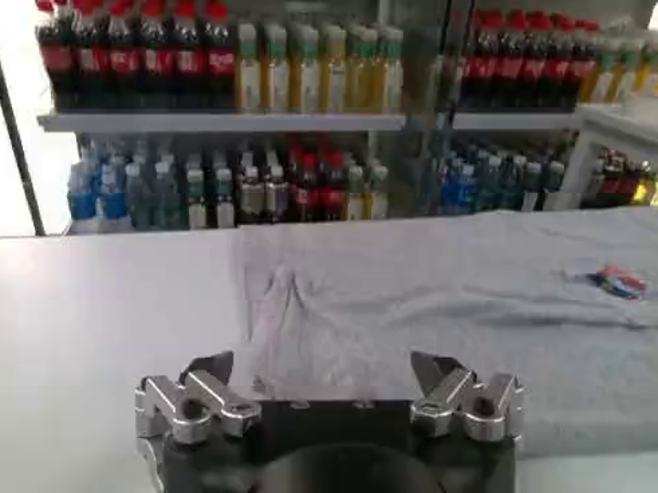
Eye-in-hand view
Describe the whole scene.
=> A grey cloth with some wrinkles is spread over a white surface, with a small red and blue item near its right side. Behind it are shelves stocked with rows of bottled drinks. A black and silver gripper reaches in from the bottom of the picture.
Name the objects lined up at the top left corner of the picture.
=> They are bottles of dark soda with red caps and red labels.
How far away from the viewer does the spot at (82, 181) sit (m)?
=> 1.076 meters
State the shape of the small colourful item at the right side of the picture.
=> Roughly oval and flat.
